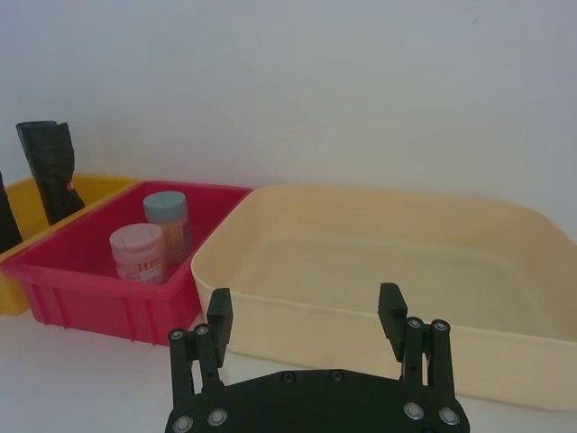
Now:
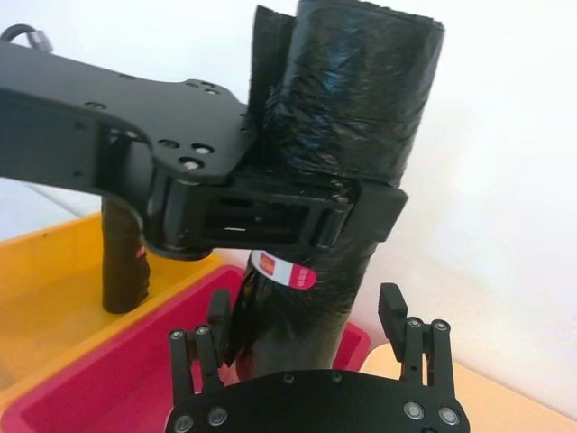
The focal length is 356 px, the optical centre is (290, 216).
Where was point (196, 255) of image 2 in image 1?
moved
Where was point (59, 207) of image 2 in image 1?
out of view
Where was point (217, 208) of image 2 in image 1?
moved
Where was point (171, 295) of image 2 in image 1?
[102, 201]
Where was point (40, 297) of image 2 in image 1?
out of view
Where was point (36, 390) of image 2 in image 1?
[21, 254]
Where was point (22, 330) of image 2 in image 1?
out of view
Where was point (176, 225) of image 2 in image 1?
moved
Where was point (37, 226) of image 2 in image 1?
out of view
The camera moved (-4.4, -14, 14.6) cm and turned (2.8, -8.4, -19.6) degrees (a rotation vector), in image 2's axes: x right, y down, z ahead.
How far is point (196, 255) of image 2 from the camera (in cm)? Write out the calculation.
Same point in image 1: it moved, so can't triangulate
Depth ~ 10.5 cm
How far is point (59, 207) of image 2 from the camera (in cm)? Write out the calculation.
Same point in image 1: out of view, so can't triangulate
Depth ~ 53.2 cm
